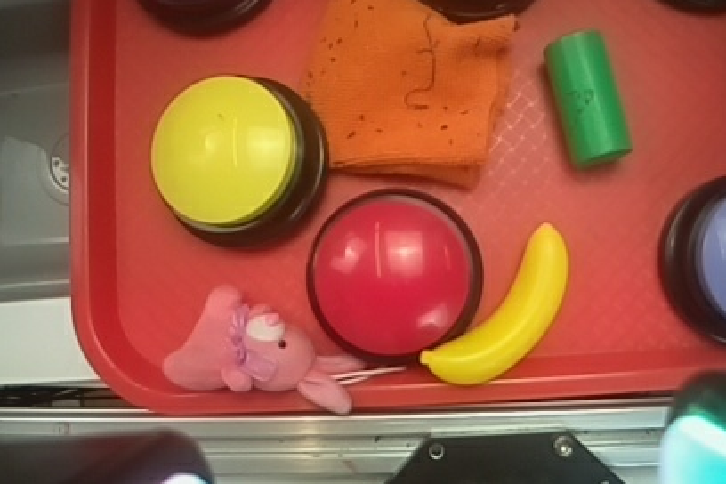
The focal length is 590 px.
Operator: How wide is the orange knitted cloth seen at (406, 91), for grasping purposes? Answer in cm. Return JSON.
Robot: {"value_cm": 10.1}
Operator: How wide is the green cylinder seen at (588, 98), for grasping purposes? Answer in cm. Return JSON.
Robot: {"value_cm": 3.0}
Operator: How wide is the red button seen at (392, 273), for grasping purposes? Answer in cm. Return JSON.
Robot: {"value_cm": 8.3}
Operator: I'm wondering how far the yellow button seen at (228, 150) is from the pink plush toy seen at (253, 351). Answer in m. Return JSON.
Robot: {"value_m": 0.096}
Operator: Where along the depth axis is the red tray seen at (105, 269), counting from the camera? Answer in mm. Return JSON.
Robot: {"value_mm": 301}
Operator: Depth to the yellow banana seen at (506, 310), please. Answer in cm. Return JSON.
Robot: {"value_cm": 28.5}
